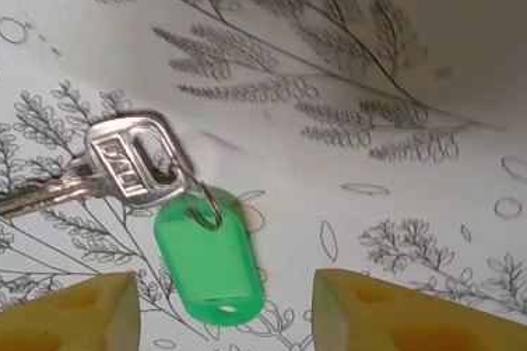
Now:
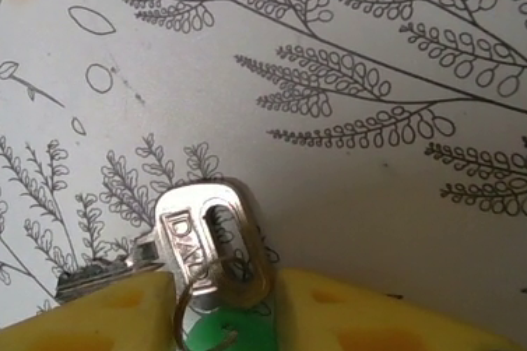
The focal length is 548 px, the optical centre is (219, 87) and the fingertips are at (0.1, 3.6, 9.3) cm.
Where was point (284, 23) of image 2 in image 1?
[198, 7]
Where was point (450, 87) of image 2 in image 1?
[319, 67]
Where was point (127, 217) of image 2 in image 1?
[42, 142]
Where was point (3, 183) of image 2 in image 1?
out of view
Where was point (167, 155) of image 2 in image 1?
[82, 97]
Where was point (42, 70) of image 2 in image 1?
out of view
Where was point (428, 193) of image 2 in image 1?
[293, 132]
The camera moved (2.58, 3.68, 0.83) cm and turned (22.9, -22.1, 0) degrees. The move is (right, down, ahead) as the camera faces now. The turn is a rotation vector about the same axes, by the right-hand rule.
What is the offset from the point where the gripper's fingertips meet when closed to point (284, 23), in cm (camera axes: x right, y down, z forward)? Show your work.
Same point in image 1: (198, 7)
Lens distortion: small
Without the rotation = (198, 7) rotated by (-22.9, 22.1, 0) degrees = (423, 235)
Shift in y = 235 - 23 = 212 px
Pixels from centre = 235 - 87 = 148 px
Depth = (focal length * move down - pixels from centre * move ahead) / shift = (548 * 3.68 - 148 * 0.83) / 212 = (2016.64 - 122.84) / 212 = 1893.8 / 212 = 8.9 cm
Right of the camera = (x - centre x) * depth / focal length = (284 - 219) * 8.9 / 548 = 1.1 cm
Down from the camera = (y - centre y) * depth / focal length = (23 - 87) * 8.9 / 548 = -1.0 cm
From the fingertips = (right, down, depth) - fingertips = (1.1, -1.0, 8.9) - (0.1, 3.6, 9.3) = (1.0, -4.6, -0.4) cm
If I closed now, would that point be between the fingertips? no
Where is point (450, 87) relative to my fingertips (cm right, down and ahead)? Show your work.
Same point in image 1: (319, 67)
Lens distortion: small
Without the rotation = (319, 67) rotated by (-22.9, 22.1, 0) degrees = (589, 315)
Shift in y = 315 - 87 = 228 px
Pixels from centre = 315 - 87 = 228 px
Depth = (focal length * move down - pixels from centre * move ahead) / shift = (548 * 3.68 - 228 * 0.83) / 228 = (2016.64 - 189.24) / 228 = 1827.4 / 228 = 8.0 cm
Right of the camera = (x - centre x) * depth / focal length = (450 - 219) * 8.0 / 548 = 3.4 cm
Down from the camera = (y - centre y) * depth / focal length = (87 - 87) * 8.0 / 548 = 0.0 cm
From the fingertips = (right, down, depth) - fingertips = (3.4, 0.0, 8.0) - (0.1, 3.6, 9.3) = (3.3, -3.6, -1.3) cm
If I closed now, would that point be between the fingertips? no
